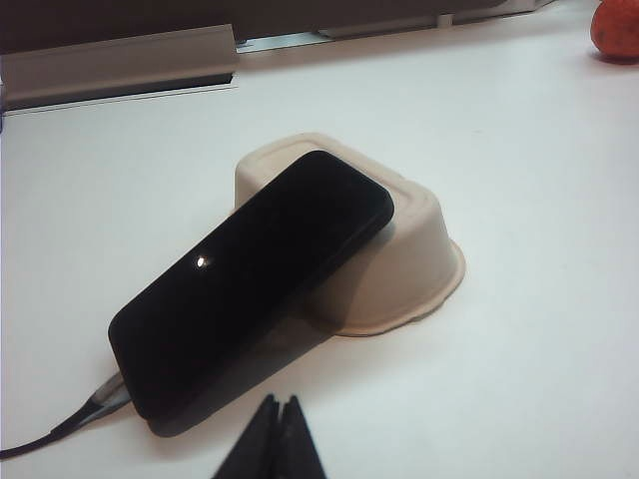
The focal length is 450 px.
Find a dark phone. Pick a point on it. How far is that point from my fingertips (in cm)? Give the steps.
Where the fingertips would meet: pixel (282, 414), depth ~ 9.6 cm
Dark phone: pixel (216, 301), depth ~ 23.8 cm
Ahead = object depth - fingertip depth = 23.8 - 9.6 = 14.2 cm
Right of the fingertips ~ -4.8 cm
Down from the fingertips ~ -0.4 cm
Straight-line distance = sqrt(ahead**2 + right**2 + down**2) = sqrt(14.2**2 + (-4.8)**2 + (-0.4)**2) = 15.0 cm
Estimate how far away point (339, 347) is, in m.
0.257
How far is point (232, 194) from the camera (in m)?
0.404
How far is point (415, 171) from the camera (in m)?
0.399
